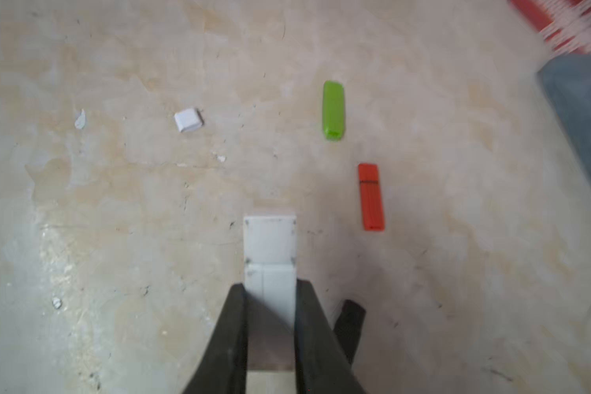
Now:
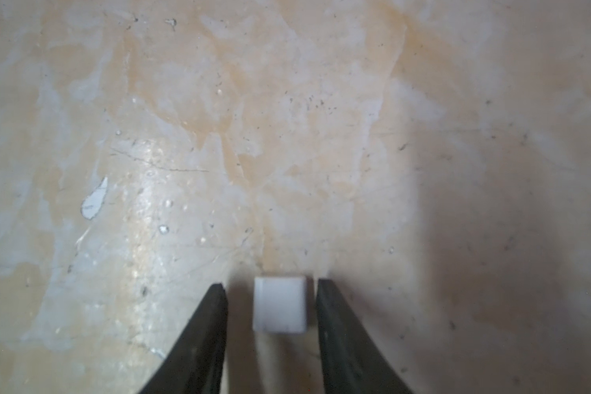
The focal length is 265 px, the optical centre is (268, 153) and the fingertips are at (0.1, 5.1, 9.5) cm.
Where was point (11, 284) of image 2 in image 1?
[48, 171]
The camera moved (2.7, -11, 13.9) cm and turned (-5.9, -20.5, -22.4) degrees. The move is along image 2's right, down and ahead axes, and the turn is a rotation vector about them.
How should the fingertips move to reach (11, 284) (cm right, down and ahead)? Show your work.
In image 1: (48, 171)
Lens distortion: small
Corrected for the turn = (48, 171) rotated by (5.9, 20.5, 22.4) degrees = (185, 89)
Parallax in y = 89 − 284 = -195 px
Pixels from centre = 89 − 153 = -64 px
Depth = (focal length × move down − pixels from centre × move ahead) ÷ parallax = (265 × (-11) − (-64) × 13.9) ÷ (-195) = (-2915 − (-889.6)) ÷ (-195) = -2025.4 ÷ (-195) = 10.4 cm
Right of the camera ≈ -10.1 cm
Down from the camera ≈ 4.8 cm
From the fingertips = (right, down, depth) − fingertips = (-10.1, 4.8, 10.4) − (0.1, 5.1, 9.5) = (-10.2, -0.3, 0.9) cm
Between the fingers? no
